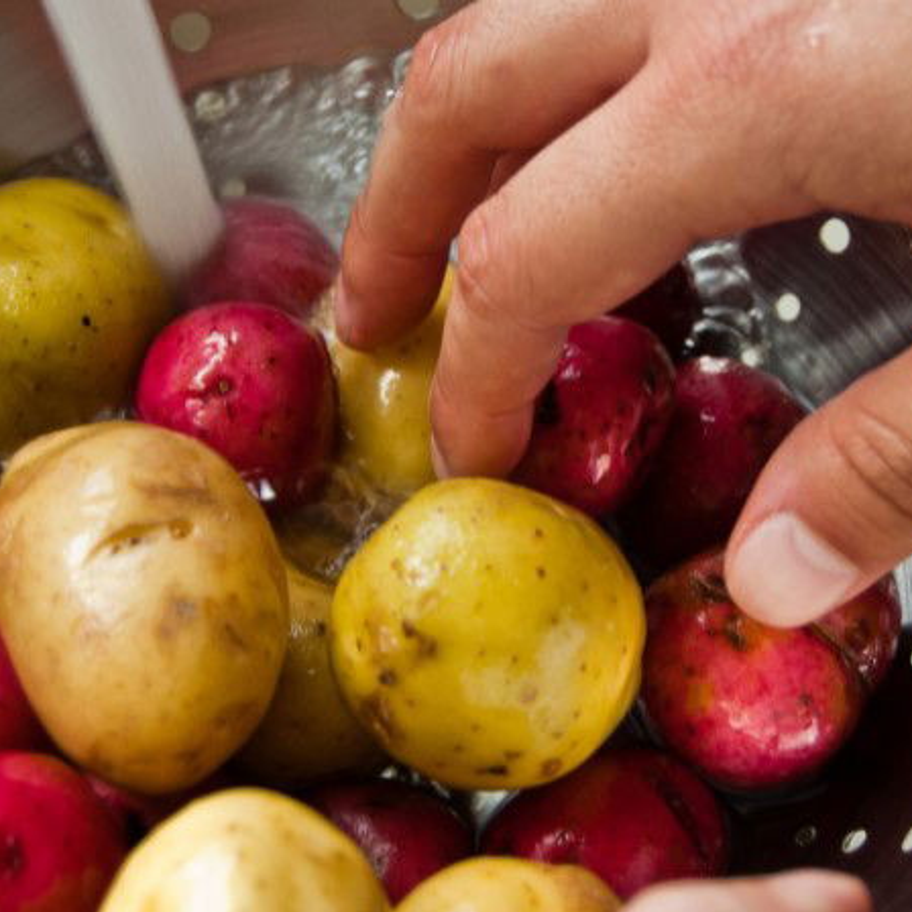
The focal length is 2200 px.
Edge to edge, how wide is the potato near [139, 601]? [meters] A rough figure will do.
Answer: Close to 0.04 meters.
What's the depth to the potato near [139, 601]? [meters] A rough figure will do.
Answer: That's 0.32 meters.
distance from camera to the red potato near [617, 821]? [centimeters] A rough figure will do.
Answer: It's 36 centimeters away.
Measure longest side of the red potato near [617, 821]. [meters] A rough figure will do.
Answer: Approximately 0.04 meters.
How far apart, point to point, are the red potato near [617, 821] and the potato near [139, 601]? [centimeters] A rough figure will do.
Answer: Roughly 9 centimeters.
